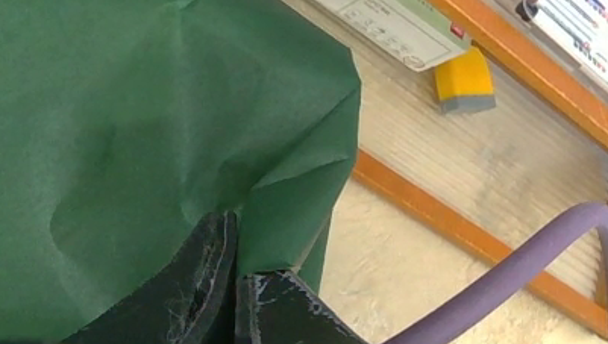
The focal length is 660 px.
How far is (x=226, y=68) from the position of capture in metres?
0.160

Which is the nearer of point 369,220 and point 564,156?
point 369,220

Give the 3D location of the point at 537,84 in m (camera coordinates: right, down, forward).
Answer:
(0.132, -0.050, 0.373)

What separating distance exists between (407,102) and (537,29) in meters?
0.167

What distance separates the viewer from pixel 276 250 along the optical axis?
0.127m

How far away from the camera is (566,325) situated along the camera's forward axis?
0.588 meters

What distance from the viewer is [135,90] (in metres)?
0.159

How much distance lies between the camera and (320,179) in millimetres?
157

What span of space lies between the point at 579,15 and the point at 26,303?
1.132 ft

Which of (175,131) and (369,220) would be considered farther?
(369,220)

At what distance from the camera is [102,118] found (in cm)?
15.9

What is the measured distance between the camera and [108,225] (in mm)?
164

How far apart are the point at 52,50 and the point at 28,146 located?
0.024 meters

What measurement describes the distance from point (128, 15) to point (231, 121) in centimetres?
3.6

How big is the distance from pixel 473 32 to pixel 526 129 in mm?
277

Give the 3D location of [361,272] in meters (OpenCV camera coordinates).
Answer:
(0.040, 0.070, 0.476)

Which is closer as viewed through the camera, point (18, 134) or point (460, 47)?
point (18, 134)

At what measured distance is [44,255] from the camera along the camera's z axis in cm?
16.0

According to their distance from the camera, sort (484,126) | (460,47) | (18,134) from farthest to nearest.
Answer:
(484,126)
(460,47)
(18,134)

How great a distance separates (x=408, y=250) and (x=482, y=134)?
0.135 m

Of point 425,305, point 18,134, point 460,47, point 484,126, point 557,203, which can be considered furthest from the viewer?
point 557,203

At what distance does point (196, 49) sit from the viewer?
158mm

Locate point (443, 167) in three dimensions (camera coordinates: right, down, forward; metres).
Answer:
(0.112, -0.005, 0.538)
